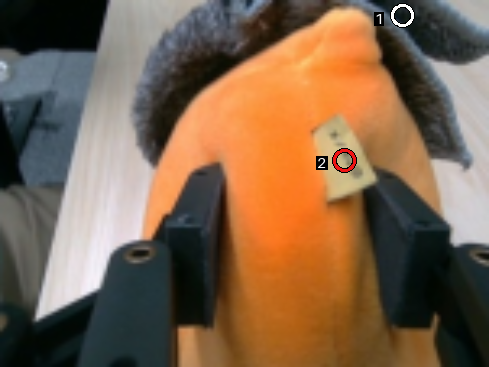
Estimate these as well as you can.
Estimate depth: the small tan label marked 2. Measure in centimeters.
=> 8.5 cm
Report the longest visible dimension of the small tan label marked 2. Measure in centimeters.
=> 1.8 cm
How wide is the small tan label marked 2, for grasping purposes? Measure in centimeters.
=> 1.1 cm
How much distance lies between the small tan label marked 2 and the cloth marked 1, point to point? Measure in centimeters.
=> 7.9 cm
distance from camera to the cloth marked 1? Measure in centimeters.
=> 13.3 cm
